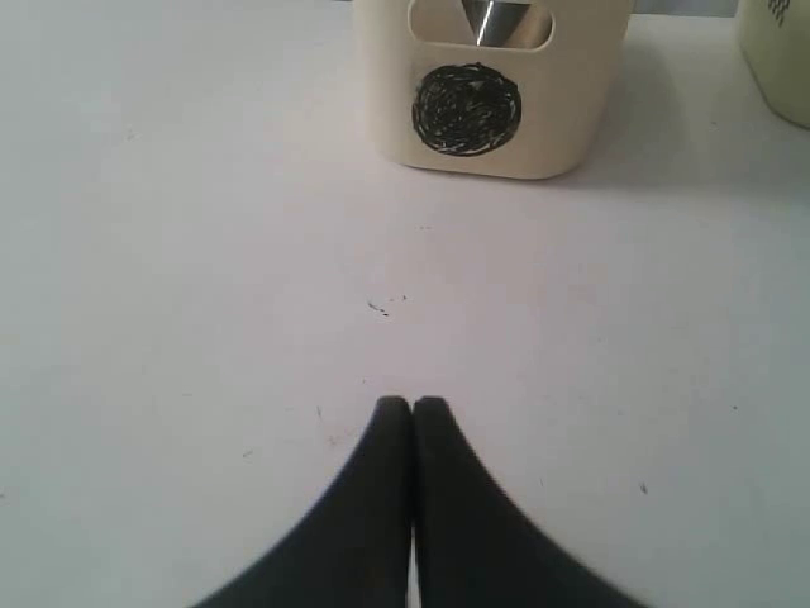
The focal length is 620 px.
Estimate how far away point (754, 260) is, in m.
0.368
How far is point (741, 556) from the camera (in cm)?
23.6
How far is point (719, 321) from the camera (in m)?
0.330
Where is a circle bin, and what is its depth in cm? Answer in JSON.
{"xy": [482, 88], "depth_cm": 36.8}
